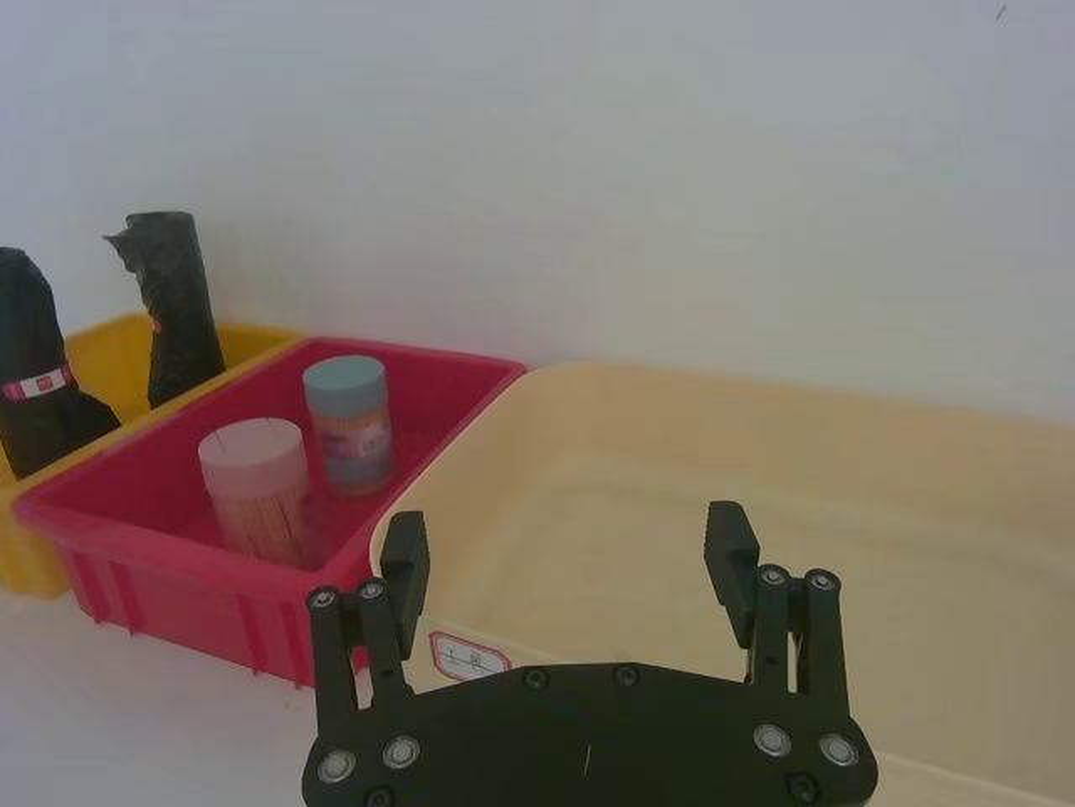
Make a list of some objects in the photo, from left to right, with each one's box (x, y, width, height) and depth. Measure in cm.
- yellow plastic bin: [0, 314, 299, 283], 51.6 cm
- black plastic bag roll: [0, 247, 119, 232], 36.7 cm
- red plastic bin: [15, 338, 509, 348], 28.8 cm
- black plastic bag roll: [106, 212, 119, 195], 43.1 cm
- jar with pink lid: [198, 419, 113, 149], 31.3 cm
- jar with blue lid: [302, 356, 91, 140], 38.9 cm
- beige plastic bin: [393, 363, 682, 444], 40.1 cm

